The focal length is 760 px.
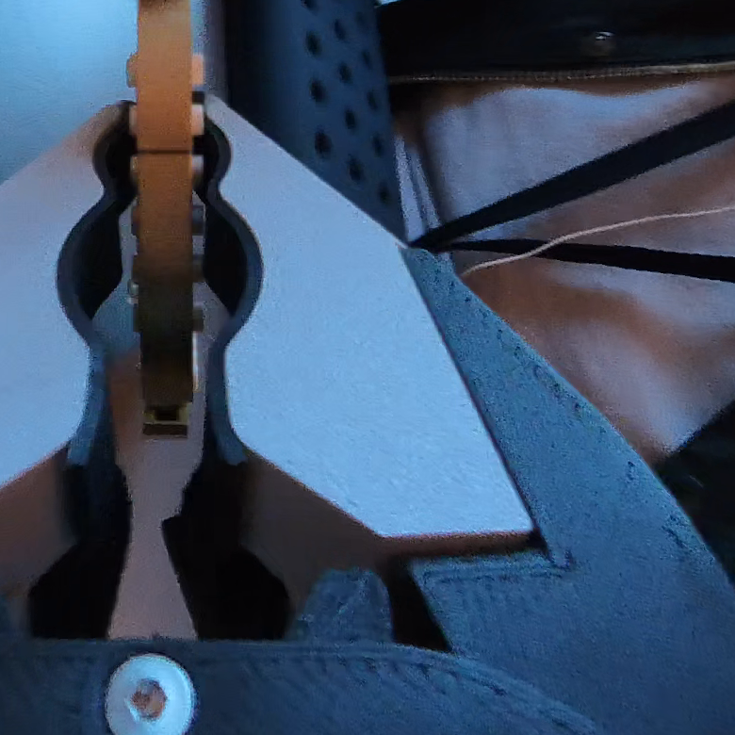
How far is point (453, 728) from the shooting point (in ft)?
0.194

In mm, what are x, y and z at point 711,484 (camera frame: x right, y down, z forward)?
(112, 33, 327)

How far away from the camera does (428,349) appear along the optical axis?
3.44 inches

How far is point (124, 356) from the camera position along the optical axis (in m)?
0.178

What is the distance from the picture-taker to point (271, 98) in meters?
0.241

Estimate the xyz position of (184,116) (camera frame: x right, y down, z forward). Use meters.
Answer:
(-0.026, -0.035, 0.100)

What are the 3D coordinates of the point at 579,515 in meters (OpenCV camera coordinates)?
(0.016, 0.011, 0.077)

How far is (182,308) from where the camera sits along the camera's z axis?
111 mm

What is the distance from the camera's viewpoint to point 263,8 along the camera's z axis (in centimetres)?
25.0

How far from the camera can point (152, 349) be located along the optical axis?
0.115 metres

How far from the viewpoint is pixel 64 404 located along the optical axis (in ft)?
0.241

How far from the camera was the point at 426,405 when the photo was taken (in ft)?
0.270
